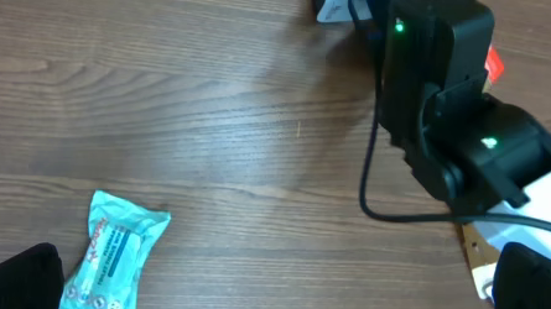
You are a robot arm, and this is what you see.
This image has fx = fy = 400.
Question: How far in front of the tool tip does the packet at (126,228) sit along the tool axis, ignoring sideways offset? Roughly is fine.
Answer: Approx. 25 cm

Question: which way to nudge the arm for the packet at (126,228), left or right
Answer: Left

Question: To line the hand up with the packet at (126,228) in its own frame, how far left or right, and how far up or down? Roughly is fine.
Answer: 15 cm left and 20 cm down

